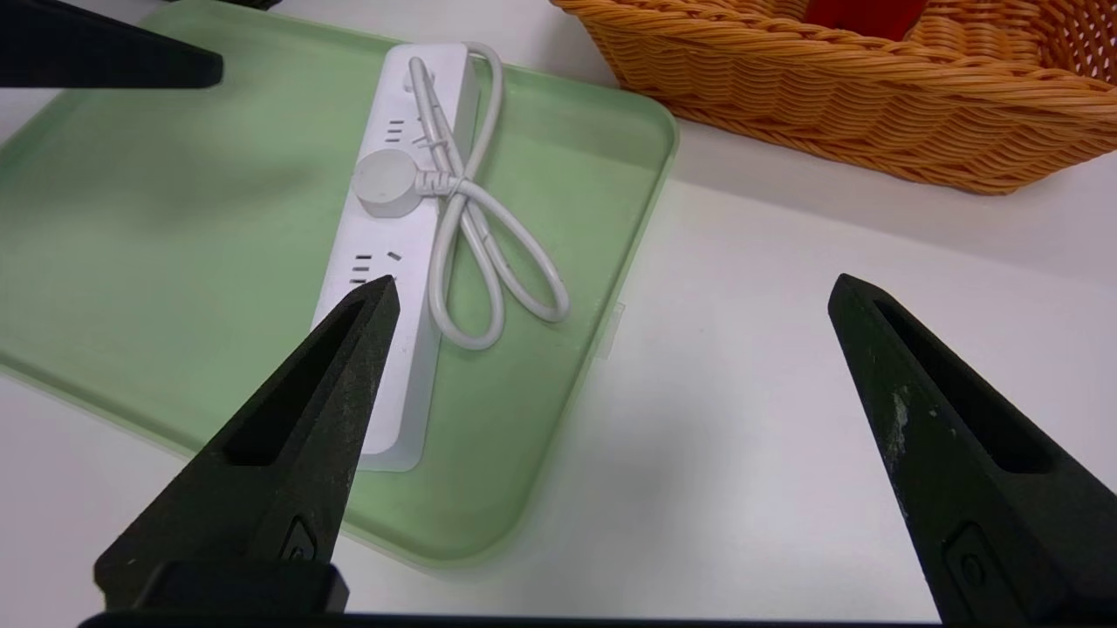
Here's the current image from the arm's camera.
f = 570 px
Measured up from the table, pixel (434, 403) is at 0.000 meters.
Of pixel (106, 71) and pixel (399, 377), pixel (106, 71) is higher.
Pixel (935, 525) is 0.154 meters above the table.
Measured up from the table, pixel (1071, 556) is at 0.173 meters.
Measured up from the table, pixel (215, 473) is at 0.173 meters.
